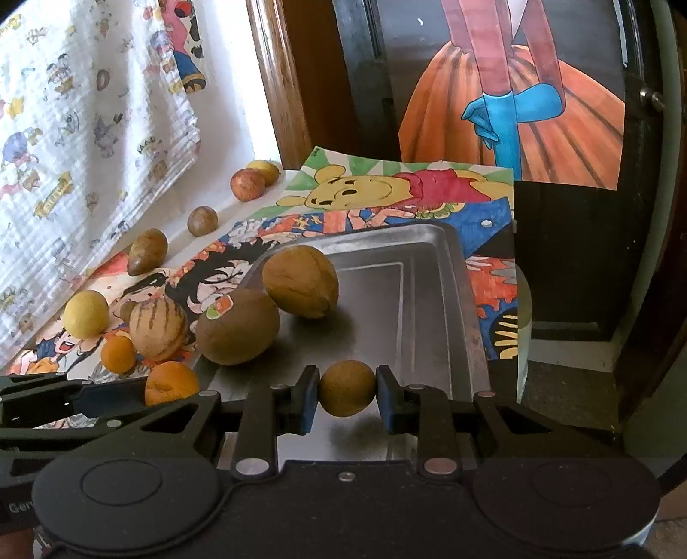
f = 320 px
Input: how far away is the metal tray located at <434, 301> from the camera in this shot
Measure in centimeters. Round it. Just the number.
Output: 23
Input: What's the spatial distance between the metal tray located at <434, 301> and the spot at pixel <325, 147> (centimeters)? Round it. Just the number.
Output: 51
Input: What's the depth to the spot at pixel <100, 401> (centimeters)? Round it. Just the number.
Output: 13
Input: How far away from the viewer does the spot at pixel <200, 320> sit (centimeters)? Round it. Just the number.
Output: 20
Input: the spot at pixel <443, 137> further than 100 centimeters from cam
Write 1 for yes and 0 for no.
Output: 0
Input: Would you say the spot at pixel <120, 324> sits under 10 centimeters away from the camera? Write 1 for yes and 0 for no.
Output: 0
